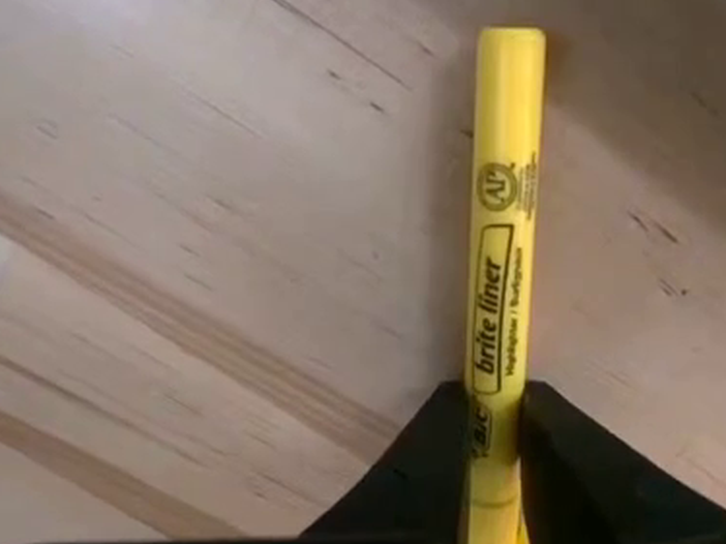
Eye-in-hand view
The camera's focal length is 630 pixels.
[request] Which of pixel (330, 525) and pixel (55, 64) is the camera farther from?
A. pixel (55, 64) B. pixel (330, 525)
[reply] A
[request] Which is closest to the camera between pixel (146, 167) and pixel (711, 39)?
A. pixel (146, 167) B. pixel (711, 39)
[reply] B
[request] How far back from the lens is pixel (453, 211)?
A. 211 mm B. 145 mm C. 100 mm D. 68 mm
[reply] C
